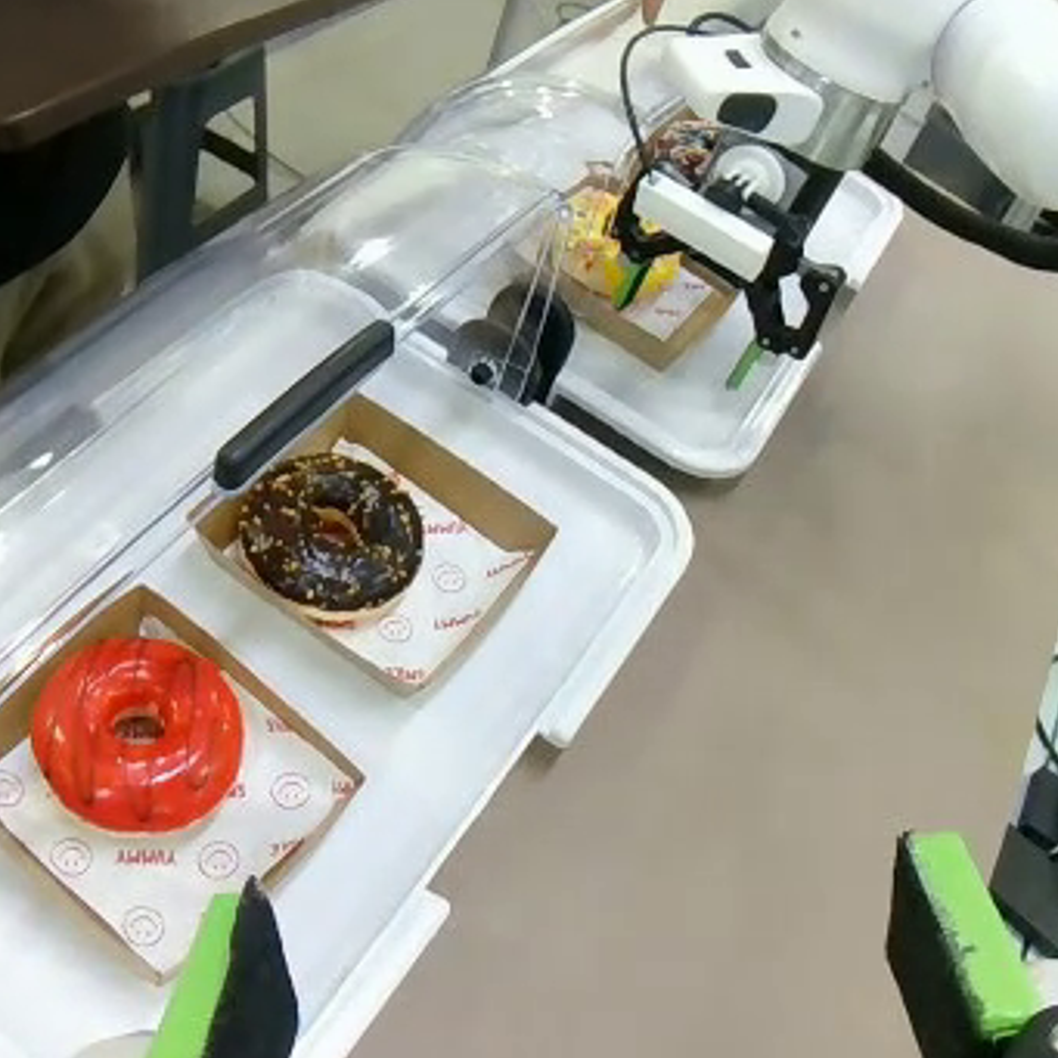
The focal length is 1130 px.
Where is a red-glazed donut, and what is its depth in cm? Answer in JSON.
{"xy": [138, 727], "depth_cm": 49.8}
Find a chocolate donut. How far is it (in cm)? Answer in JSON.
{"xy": [333, 538], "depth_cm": 58.9}
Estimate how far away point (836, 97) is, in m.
0.53
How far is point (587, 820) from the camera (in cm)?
58.4
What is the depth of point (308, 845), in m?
0.50
